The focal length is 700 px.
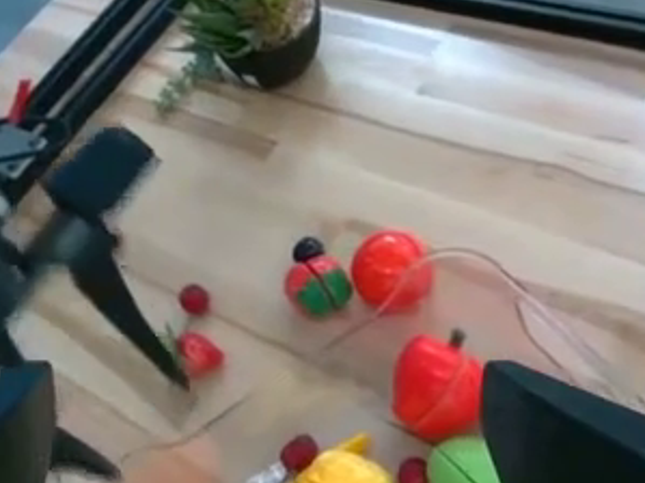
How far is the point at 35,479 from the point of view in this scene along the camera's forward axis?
0.09m

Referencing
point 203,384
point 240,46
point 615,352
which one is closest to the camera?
point 615,352

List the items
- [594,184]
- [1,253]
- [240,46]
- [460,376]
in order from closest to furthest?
[1,253], [460,376], [594,184], [240,46]

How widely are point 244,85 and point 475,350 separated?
0.33 meters

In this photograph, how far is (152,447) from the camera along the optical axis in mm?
478

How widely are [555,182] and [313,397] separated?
236 mm

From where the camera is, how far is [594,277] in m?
0.49

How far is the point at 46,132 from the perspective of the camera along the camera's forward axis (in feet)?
2.14

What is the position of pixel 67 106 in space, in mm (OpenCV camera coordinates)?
(-252, -134, 675)

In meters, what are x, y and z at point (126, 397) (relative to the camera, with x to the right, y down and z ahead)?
(-0.146, 0.116, 0.503)

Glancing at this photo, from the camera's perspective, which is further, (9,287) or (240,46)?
(240,46)

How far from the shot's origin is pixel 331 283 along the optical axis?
0.48 metres

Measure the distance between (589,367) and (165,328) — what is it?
0.966 feet

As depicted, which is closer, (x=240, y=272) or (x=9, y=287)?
(x=9, y=287)

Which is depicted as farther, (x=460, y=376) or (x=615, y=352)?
(x=615, y=352)

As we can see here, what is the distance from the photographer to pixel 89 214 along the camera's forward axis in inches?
10.93

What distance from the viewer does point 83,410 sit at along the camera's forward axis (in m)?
0.50

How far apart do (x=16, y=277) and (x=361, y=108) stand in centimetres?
39.7

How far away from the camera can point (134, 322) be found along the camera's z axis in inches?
11.88

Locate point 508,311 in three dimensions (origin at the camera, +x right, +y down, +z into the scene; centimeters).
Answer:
(12.2, 4.7, 49.1)

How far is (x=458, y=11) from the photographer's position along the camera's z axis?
2.147 ft

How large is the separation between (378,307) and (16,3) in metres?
2.34

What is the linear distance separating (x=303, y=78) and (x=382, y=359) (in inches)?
11.33
